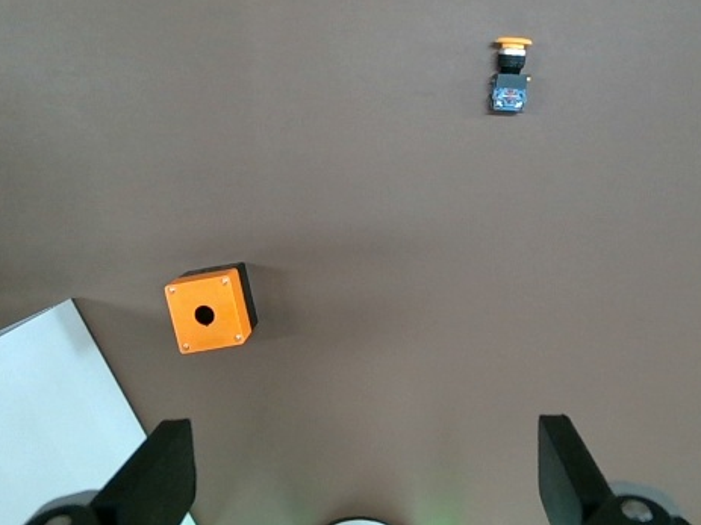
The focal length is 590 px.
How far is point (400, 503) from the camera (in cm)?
72.4
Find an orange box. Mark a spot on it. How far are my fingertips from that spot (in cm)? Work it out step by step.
Where the fingertips would meet: at (365, 427), depth ≈ 16.4 cm
Orange box: at (211, 301), depth ≈ 62.1 cm
Forward = object depth - fingertip depth = 62.1 - 16.4 = 45.7 cm
Right of the fingertips ≈ -19.5 cm
Down from the fingertips ≈ 3.3 cm
Distance = √(forward² + right² + down²) = √(45.7² + (-19.5)² + 3.3²) = 49.8 cm
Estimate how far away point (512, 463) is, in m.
0.716
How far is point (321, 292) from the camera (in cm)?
68.4
